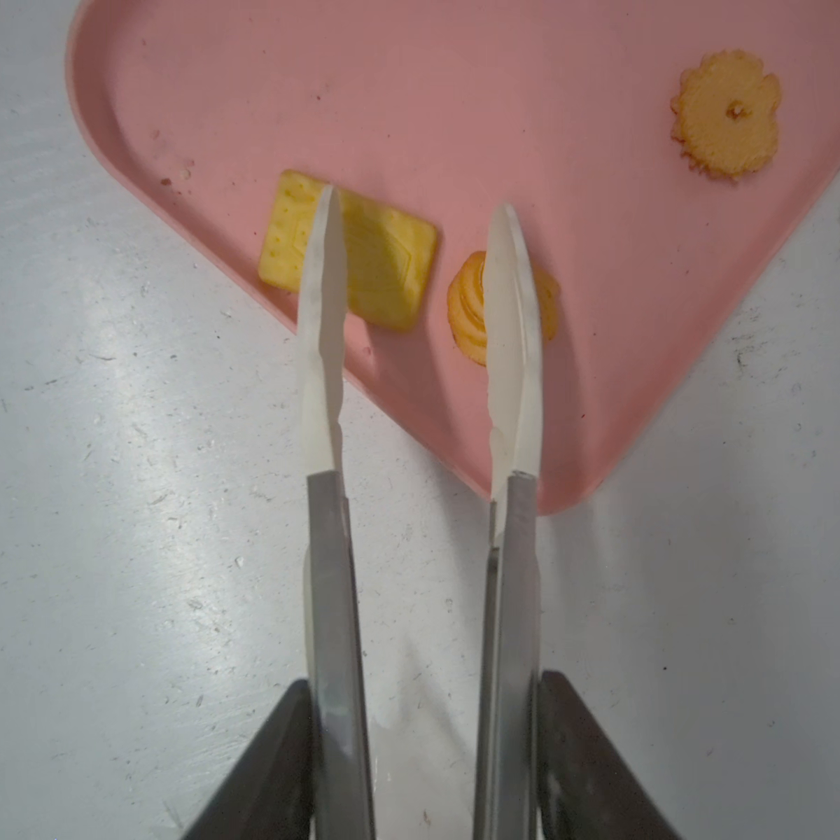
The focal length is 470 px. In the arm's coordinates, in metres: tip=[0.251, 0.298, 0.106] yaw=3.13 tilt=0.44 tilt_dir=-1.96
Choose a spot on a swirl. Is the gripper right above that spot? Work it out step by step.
Swirl: pixel (465, 304)
Spot straight below the gripper: (368, 563)
Error right in the picture ≈ 0.032 m
Error up in the picture ≈ 0.090 m
Picture right, in the arm's axes = (cos(yaw), sin(yaw)) = (cos(3.13), sin(3.13)) = (-1.000, 0.012)
Picture up, in the arm's axes = (-sin(yaw), cos(yaw)) = (-0.012, -1.000)
Move = error right × picture right + error up × picture up = 0.032 × (-1.000, 0.012) + 0.090 × (-0.012, -1.000) = (-0.033, -0.090) m
Target = tip + move = (0.251, 0.298) + (-0.033, -0.090) = (0.218, 0.208) m
Length of the move = √((-0.033)² + (-0.090)²) = 0.096 m
Lined up (within 0.02 m)? 0.096 ≥ 0.02, so no
